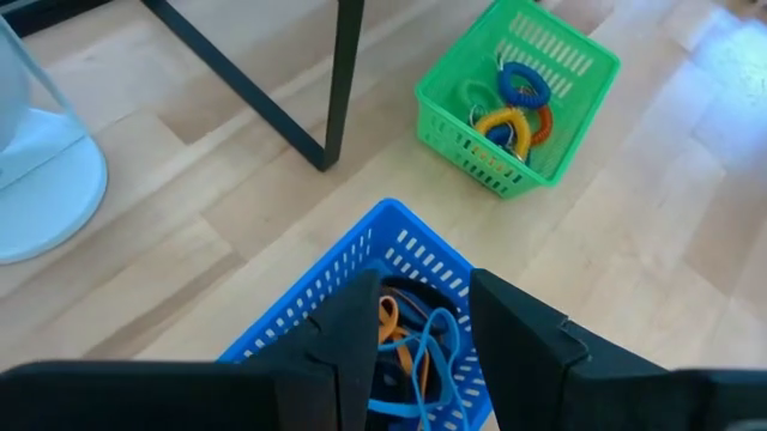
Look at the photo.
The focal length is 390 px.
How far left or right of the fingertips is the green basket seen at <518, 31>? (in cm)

10.3 centimetres to the right

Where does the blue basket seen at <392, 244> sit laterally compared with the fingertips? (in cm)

0.7 centimetres to the left

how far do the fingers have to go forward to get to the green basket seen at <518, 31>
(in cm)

roughly 27.5 centimetres

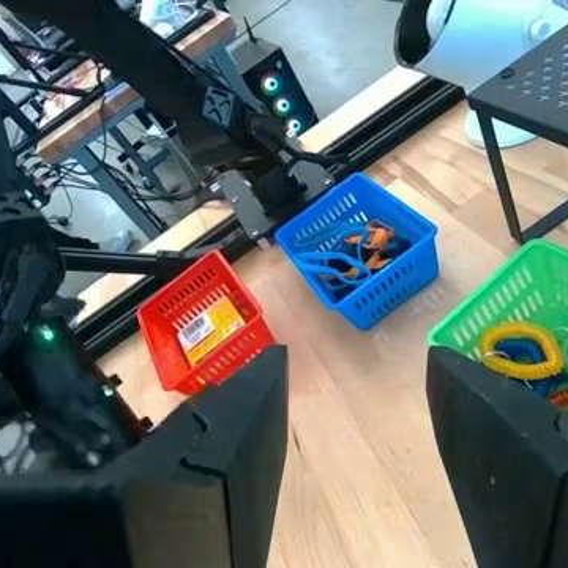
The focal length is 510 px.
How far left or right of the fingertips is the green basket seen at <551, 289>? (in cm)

16.4 centimetres to the right

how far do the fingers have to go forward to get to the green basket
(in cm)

roughly 26.0 centimetres

